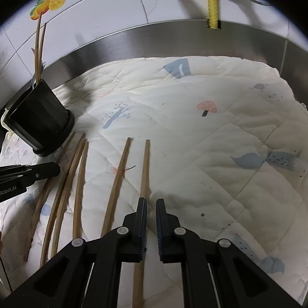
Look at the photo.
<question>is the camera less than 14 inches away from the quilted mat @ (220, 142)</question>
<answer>yes</answer>
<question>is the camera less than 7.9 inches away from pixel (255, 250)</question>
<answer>yes</answer>
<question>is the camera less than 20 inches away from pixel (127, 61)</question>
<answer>yes</answer>
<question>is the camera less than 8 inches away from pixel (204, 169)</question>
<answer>yes</answer>
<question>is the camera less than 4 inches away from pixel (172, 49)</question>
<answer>no</answer>
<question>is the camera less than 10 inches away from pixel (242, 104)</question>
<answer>yes</answer>
